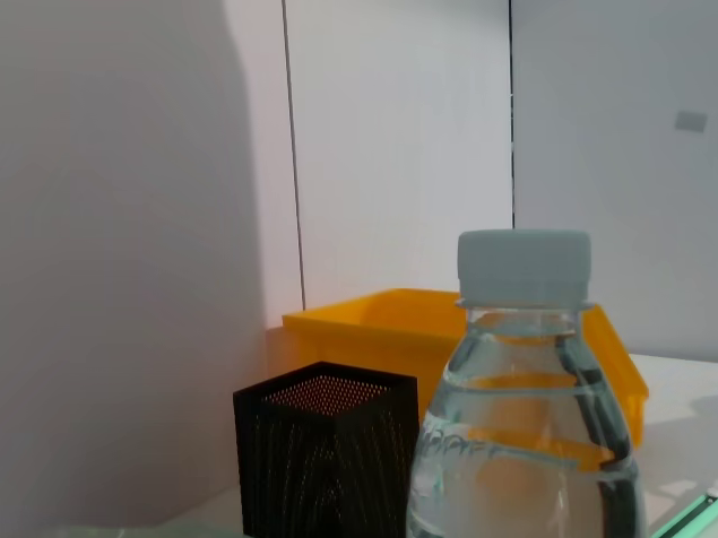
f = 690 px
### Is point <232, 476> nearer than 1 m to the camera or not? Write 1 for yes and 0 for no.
1

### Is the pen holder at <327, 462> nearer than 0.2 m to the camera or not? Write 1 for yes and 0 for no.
0

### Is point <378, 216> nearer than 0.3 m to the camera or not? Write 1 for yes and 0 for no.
0

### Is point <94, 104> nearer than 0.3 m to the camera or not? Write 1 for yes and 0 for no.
0

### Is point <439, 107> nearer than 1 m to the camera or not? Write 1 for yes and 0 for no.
1

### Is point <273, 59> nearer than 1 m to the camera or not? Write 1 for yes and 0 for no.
1

